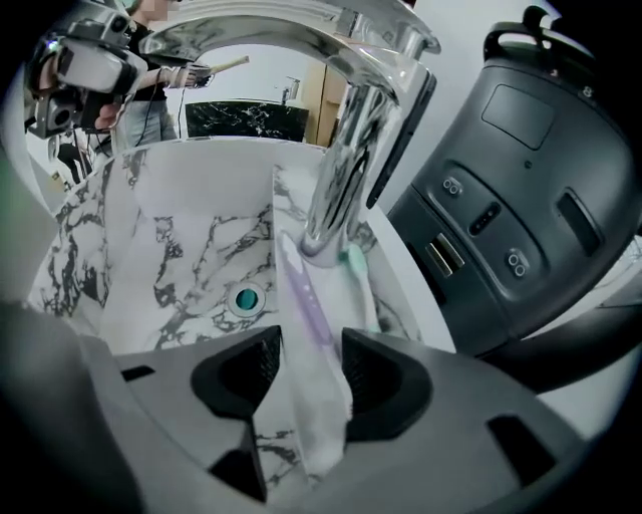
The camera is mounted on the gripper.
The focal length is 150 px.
What depth would a depth sensor at the camera report for the sink counter at pixel x=392, y=301 in millimetres? If something is missing from the image, reply absent. 107
the camera and point x=248, y=244 less than 230 mm apart? Nope
